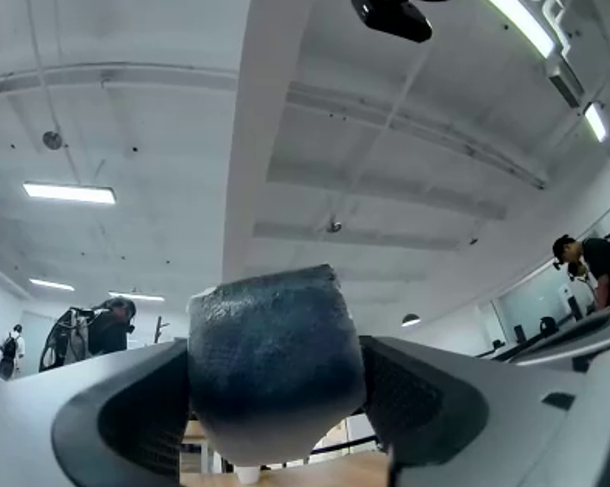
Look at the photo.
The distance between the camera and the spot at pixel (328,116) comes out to 2.44 m.
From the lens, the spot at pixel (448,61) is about 1.83 m away.
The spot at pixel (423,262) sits 6.08 m from the camera.
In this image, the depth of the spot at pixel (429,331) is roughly 6.94 m.
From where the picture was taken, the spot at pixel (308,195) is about 3.58 m away.
